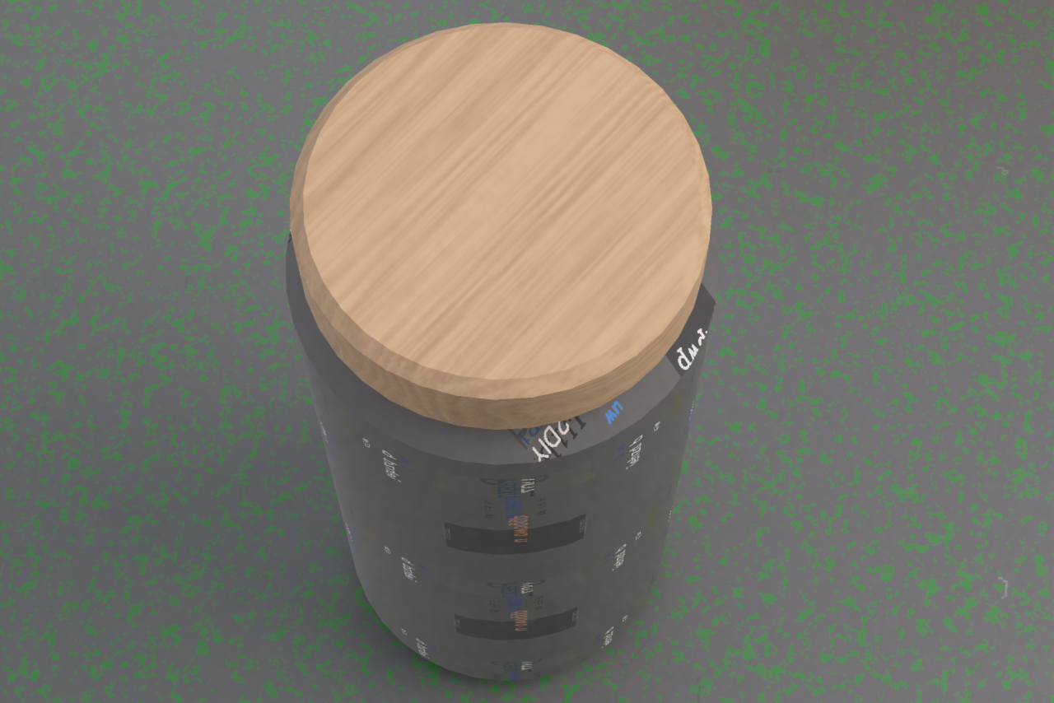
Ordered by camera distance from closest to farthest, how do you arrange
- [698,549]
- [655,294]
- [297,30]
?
1. [655,294]
2. [698,549]
3. [297,30]

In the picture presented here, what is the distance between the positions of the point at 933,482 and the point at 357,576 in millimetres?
118

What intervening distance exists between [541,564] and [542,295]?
70mm

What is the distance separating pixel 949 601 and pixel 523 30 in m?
0.17

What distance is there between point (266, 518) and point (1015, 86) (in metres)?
0.19

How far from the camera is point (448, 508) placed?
1.001 ft

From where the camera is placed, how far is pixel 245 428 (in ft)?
1.39

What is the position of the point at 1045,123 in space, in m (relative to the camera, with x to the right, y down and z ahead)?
(0.113, -0.050, 0.451)

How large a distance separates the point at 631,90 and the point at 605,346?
3.9 cm

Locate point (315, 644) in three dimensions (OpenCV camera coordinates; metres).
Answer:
(-0.042, 0.058, 0.405)

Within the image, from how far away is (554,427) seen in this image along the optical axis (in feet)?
0.93

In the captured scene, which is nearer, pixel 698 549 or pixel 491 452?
pixel 491 452

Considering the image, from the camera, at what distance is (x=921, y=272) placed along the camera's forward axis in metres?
0.44

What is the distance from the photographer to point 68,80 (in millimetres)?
455

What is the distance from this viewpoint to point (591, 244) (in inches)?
10.84

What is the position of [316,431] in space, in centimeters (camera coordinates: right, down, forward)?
(-4.3, 1.6, 42.3)

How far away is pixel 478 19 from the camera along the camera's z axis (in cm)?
46.1

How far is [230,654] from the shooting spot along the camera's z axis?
1.327 feet

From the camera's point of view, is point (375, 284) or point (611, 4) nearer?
point (375, 284)

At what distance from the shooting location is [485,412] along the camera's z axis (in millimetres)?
273

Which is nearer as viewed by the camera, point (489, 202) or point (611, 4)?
point (489, 202)

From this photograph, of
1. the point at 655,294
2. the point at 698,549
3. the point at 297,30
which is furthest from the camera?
the point at 297,30

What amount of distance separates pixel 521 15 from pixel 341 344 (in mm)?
201
